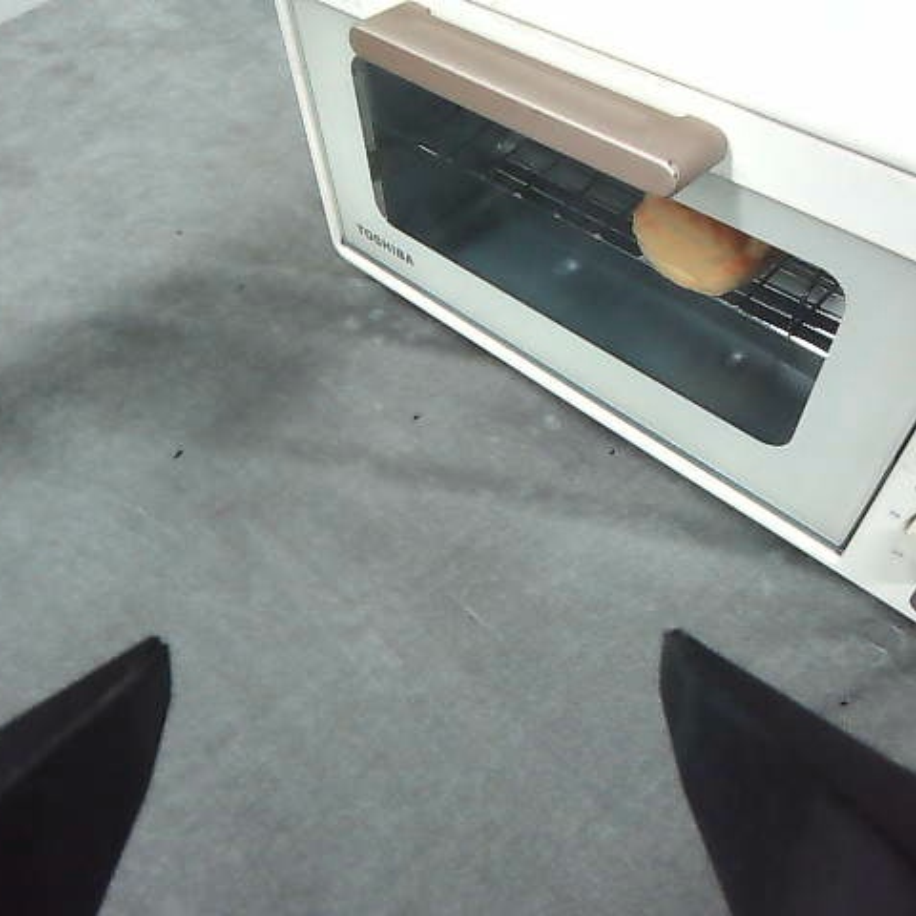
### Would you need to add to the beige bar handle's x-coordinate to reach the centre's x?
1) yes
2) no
2

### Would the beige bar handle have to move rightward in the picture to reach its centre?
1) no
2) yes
1

